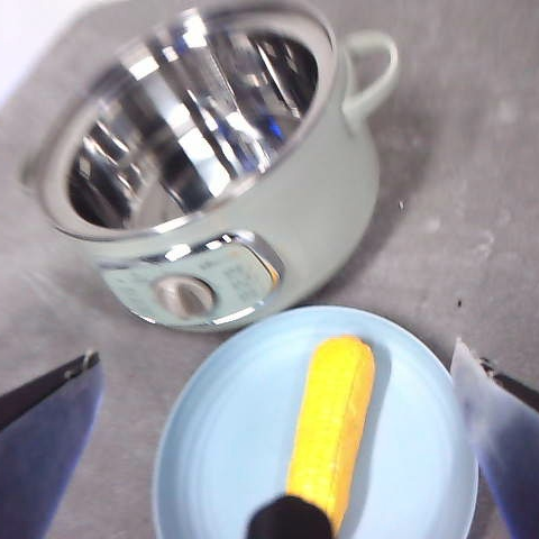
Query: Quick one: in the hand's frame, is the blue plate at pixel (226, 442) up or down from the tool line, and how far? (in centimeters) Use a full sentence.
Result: For the arm to point straight at the blue plate at pixel (226, 442), its up/down shift in the tool frame is 16.2 cm down.
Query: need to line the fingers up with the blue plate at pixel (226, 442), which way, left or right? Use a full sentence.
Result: With respect to the fingers, the blue plate at pixel (226, 442) is located on the left.
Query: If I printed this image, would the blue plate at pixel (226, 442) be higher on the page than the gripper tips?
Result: Nope.
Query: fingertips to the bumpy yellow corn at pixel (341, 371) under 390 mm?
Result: Yep
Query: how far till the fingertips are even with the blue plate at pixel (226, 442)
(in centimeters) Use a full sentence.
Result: The forward offset of the blue plate at pixel (226, 442) from the gripper's fingertips along the gripper's pointing direction is 16.2 cm.
